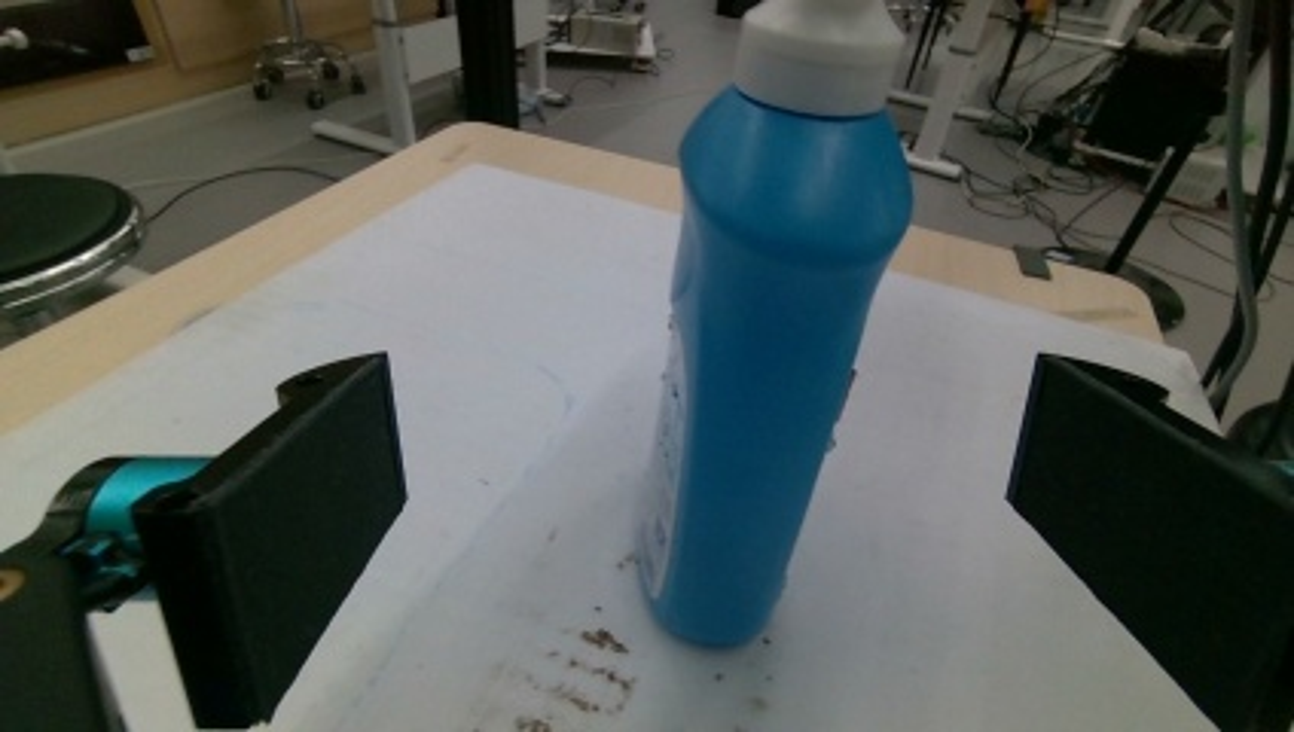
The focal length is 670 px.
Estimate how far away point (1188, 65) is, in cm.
207.4
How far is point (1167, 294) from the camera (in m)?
1.753
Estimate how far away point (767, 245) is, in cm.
13.4
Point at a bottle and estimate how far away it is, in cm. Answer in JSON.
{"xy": [798, 184], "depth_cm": 13.2}
